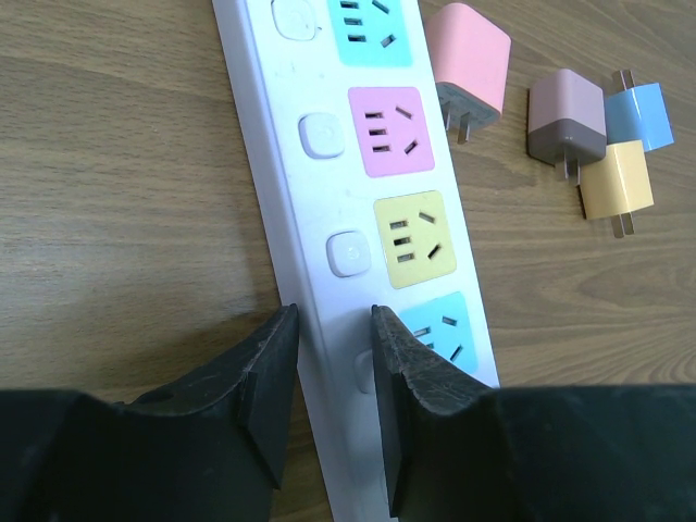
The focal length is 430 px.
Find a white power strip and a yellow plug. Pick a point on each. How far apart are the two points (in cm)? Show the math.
White power strip: at (337, 144), depth ≈ 14.8 cm
Yellow plug: at (614, 184), depth ≈ 25.0 cm
Offset in the image plane ≈ 16.1 cm
Depth offset = 25.0 − 14.8 = 10.2 cm
Distance = √(offset in the image plane² + depth offset²) = √(16.1² + 10.2²) = 19.1 cm
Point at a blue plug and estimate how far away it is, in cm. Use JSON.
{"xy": [634, 111], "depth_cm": 26.8}
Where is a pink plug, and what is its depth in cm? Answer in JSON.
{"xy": [470, 49], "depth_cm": 19.3}
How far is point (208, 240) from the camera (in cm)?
15.4
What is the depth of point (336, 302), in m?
0.145
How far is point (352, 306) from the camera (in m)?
0.148
